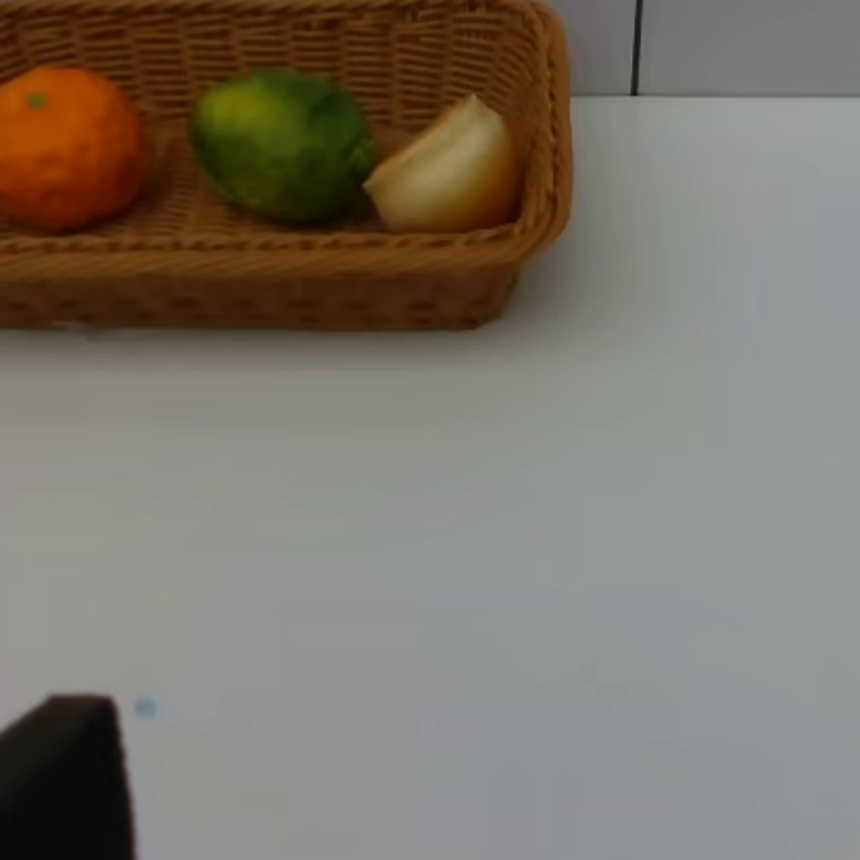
Would the part of the orange-tan basket near (184, 261) survive a crop that discards the right half of the image? Answer: Yes.
With pixel x growing to the right, is the x of the orange near (59, 147) minus the x of the green fruit near (282, 136) positive or negative? Answer: Negative.
To keep a napkin apart from the green fruit near (282, 136), which side of the photo, left or right, should it be placed on? Answer: Right.
